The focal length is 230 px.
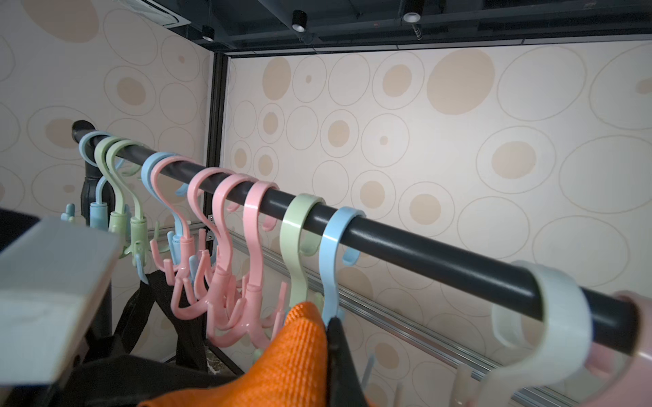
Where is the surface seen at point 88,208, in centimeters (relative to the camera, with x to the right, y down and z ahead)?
(-30.0, 0.8, 28.8)

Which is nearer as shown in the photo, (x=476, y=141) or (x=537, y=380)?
(x=537, y=380)

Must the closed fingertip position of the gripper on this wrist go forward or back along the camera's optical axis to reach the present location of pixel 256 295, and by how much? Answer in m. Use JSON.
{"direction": "forward", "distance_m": 0.078}

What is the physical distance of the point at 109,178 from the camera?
253 millimetres

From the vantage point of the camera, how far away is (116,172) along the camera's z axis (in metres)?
0.238

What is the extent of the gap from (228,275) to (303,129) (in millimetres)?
461

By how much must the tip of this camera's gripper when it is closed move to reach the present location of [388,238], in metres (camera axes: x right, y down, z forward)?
(0.033, -0.032, 0.027)

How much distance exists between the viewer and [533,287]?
9.6cm

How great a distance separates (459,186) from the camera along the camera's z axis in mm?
422

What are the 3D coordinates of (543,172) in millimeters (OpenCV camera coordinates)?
(348, -44, 362)

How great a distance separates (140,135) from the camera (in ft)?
1.920

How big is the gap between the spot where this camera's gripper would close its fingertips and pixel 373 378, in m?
0.589

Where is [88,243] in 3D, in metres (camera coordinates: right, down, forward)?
(-0.068, 0.011, 0.065)

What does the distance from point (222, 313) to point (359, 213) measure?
0.443ft

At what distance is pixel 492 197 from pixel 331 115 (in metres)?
0.361

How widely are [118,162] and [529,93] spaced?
1.890 ft

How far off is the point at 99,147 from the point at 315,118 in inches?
16.19

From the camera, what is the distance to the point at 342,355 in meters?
0.072

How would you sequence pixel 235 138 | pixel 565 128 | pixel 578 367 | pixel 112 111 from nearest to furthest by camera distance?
1. pixel 578 367
2. pixel 565 128
3. pixel 112 111
4. pixel 235 138

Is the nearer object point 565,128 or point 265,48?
point 565,128

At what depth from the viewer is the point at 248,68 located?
26.21 inches

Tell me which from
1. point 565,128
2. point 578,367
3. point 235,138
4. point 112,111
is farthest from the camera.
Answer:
point 235,138

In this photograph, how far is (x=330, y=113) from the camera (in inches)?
21.31

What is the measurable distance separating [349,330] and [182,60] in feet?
2.652

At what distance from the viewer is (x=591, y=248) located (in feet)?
1.126

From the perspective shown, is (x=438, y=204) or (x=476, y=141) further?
(x=438, y=204)

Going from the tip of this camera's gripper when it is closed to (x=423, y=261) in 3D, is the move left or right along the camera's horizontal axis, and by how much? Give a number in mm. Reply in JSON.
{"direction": "right", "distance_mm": 49}
